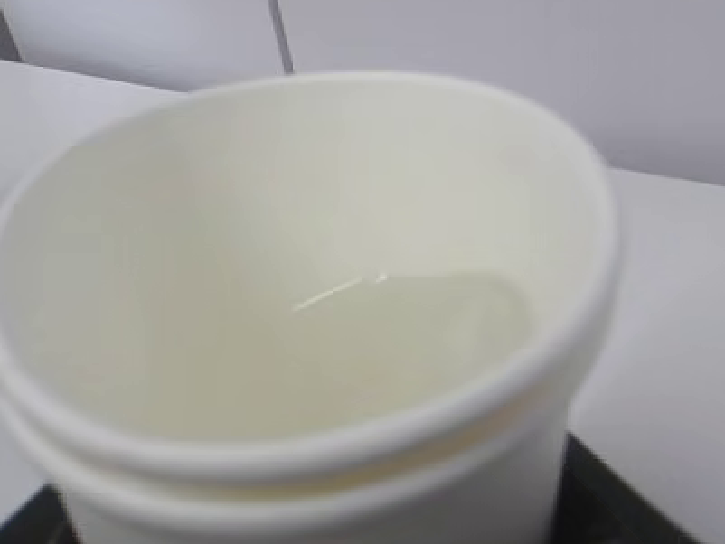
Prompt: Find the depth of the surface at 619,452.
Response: 0.23m

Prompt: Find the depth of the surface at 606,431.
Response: 0.23m

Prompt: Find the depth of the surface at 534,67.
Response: 0.36m

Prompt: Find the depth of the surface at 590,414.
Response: 0.24m

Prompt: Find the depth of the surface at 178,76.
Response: 0.54m

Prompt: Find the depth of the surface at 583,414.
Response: 0.24m

